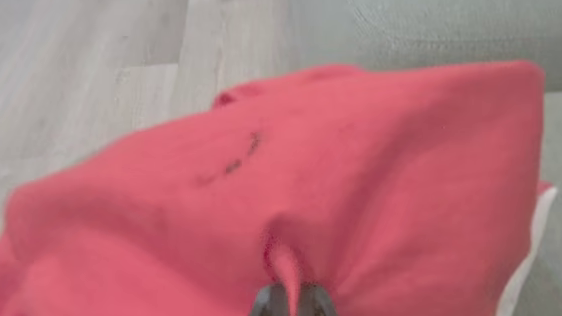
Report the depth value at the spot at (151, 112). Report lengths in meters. 1.015 meters
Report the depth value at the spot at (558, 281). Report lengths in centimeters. 19.5 centimeters
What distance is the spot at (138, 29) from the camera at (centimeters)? 130.8 centimeters
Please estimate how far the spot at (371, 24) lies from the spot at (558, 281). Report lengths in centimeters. 36.0 centimeters
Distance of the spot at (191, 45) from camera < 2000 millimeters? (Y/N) Y
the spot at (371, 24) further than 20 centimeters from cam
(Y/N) Y
